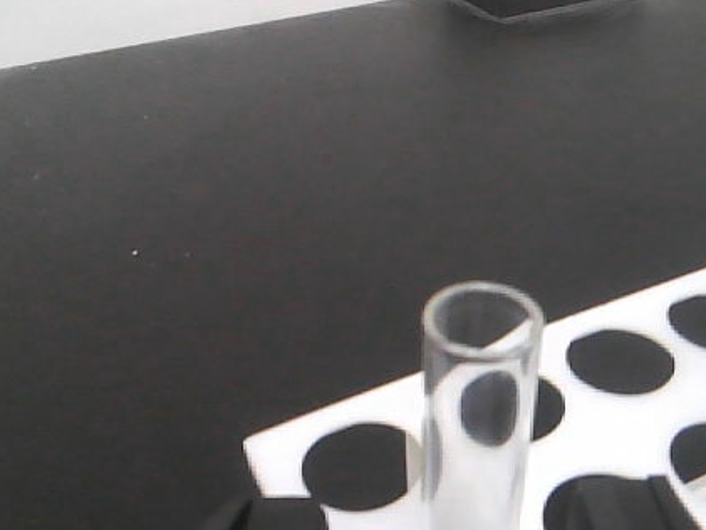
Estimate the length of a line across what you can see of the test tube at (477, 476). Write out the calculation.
Actual span ≈ 1.4 cm
Opposite edges: (422, 475), (523, 477)
Span in the image = √((523 − 422)² + (477 − 475)²) = 101 px
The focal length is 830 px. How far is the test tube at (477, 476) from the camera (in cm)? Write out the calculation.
Depth = focal length × actual span / span in the image = 830 × 1.4 / 101 = 11.5 cm
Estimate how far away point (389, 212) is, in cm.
41.6
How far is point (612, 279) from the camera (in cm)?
36.6
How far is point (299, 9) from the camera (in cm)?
65.0
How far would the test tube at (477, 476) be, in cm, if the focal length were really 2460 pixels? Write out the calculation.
Depth = focal length × actual span / span in the image = 2460 × 1.4 / 101 = 34.1 cm
